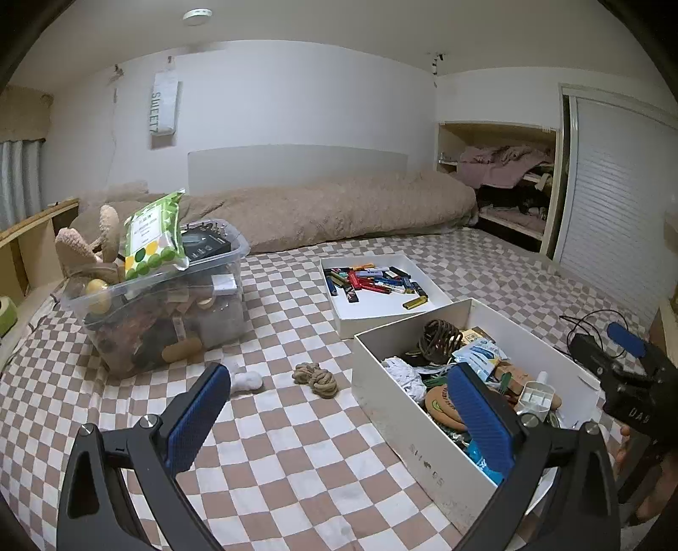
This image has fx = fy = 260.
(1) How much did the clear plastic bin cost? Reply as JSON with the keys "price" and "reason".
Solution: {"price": null, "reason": "I can't tell what the bin cost from a photo."}
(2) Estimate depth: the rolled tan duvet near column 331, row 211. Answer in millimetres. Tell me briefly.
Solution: That's 958 mm.
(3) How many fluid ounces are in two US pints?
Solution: 32 US fluid ounces.
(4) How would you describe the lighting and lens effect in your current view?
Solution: The room is lit evenly but a little dimly, and the wide-angle lens bends straight lines and darkens the corners.
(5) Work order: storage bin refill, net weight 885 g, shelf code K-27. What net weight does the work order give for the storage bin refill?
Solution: The work order gives a net weight of 885 g.
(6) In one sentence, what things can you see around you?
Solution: I can see a checkered bed cover, a clear plastic bin full of items, two white boxes with small things in them, a bundle of tan cord, a tan duvet, an open shelf with fabric on it and black gripper jaws with blue pads.
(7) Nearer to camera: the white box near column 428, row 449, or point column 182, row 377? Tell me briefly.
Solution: The white box near column 428, row 449 sits closer.
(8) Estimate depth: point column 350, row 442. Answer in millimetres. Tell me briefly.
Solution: Its depth is about 313 mm.
